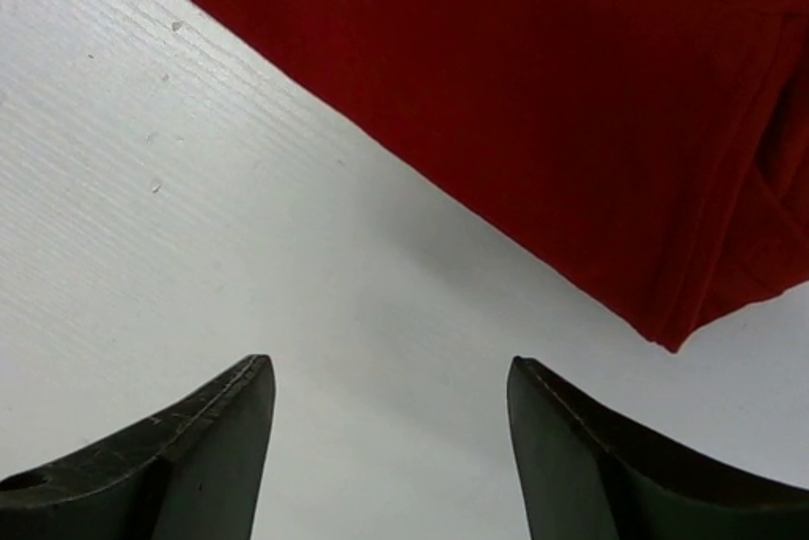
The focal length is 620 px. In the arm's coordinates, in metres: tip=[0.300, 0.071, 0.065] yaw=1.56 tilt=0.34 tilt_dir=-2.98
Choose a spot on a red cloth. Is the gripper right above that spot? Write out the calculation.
Red cloth: at (653, 88)
Spot straight below the gripper: (402, 255)
Gap right in the image ≈ 0.065 m
Gap up in the image ≈ 0.056 m
Image right, in the arm's axes = (cos(yaw), sin(yaw)) = (cos(1.56), sin(1.56)) = (0.011, 1.000)
Image up, in the arm's axes = (-sin(yaw), cos(yaw)) = (-1.000, 0.011)
Move = gap right × image right + gap up × image up = 0.065 × (0.011, 1.000) + 0.056 × (-1.000, 0.011) = (-0.055, 0.066) m
New position = tip + move = (0.300, 0.071) + (-0.055, 0.066) = (0.245, 0.137) m
Length of the move = √((-0.055)² + 0.066²) = 0.086 m
Lined up (within 0.02 m)? 0.086 ≥ 0.02, so no
